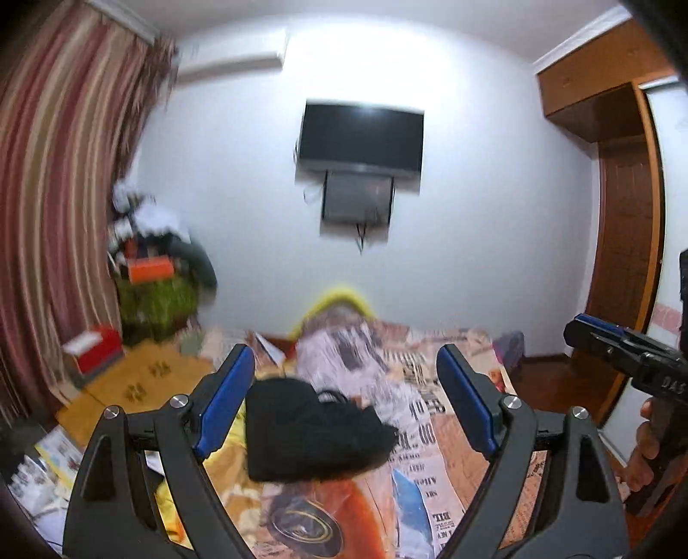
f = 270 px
1. Tell me the distance from the viewpoint to the spot at x=331, y=233.
About 1.57 metres
2. From this vantage point, how far off is the black garment @ x=310, y=434?
About 0.44 metres
3. Please tell me whether the yellow blanket @ x=233, y=459 or the TV @ x=361, y=137 is farther from the camera.
The TV
